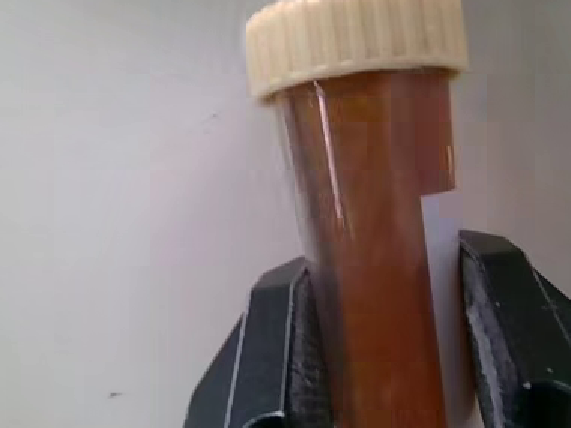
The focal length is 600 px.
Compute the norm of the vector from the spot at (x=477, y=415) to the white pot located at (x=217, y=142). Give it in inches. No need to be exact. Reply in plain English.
I can't find the white pot in this picture.
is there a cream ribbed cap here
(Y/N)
Y
